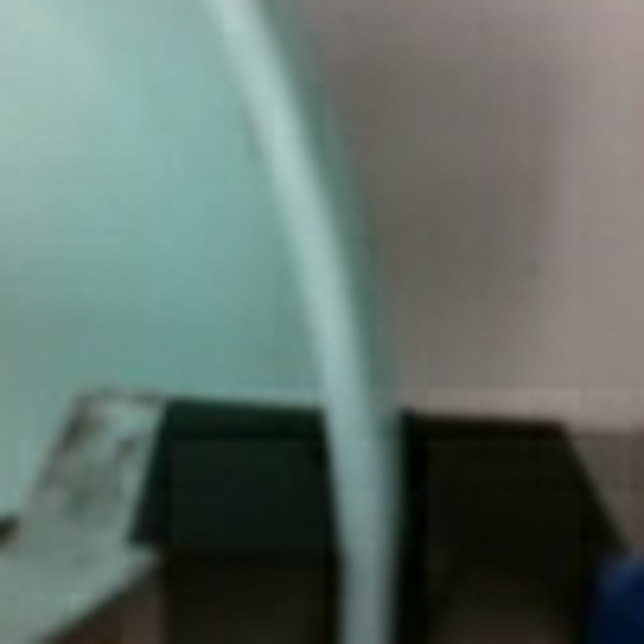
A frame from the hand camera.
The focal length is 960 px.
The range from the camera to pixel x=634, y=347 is 20.5 cm.
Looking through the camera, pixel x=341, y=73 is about 19.9 cm away.
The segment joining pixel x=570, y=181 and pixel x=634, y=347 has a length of 3.8 cm.
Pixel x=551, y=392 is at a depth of 20.8 cm.
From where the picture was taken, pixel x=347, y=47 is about 19.7 cm away.
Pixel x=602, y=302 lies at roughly 20.1 cm from the camera.
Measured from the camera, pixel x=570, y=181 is 19.5 cm away.
